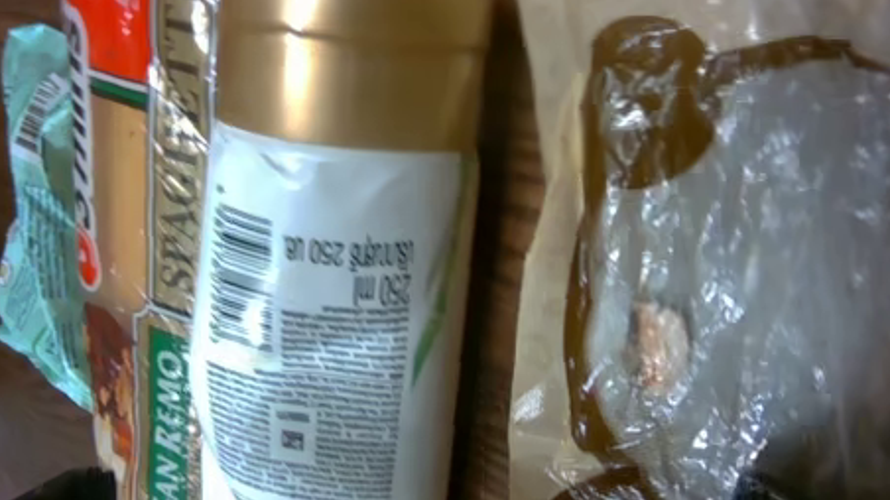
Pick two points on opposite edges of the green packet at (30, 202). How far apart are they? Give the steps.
Actual span ≈ 12.9 cm
Edges: (19, 28), (42, 372)
Span in pixels = √((42 - 19)² + (372 - 28)²) = 345 px
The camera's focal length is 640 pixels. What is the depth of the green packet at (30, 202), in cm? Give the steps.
Distance from the camera = focal length · actual span / span in pixels = 640 · 12.9 / 345 = 23.9 cm
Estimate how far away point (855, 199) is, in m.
0.092
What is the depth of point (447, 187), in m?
0.111
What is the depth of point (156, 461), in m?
0.177
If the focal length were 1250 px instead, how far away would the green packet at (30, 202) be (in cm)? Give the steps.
Distance from the camera = focal length · actual span / span in pixels = 1250 · 12.9 / 345 = 46.7 cm
